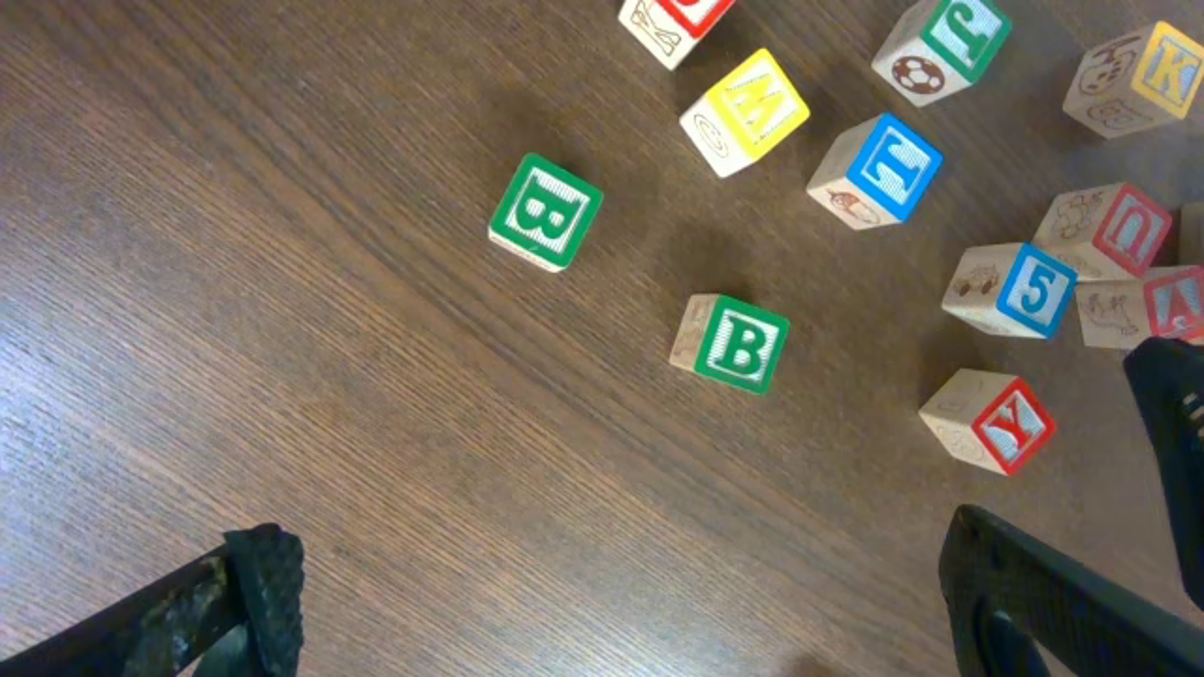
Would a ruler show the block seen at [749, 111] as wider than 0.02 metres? yes
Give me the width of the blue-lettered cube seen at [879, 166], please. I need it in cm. Around 4.0 centimetres across.
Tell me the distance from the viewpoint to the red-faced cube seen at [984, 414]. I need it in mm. Approximately 241 millimetres.
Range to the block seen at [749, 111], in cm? It's 21.6 centimetres away.
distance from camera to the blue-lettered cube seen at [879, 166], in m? I'd estimate 0.225 metres.
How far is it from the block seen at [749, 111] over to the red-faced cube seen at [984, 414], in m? 0.151 metres
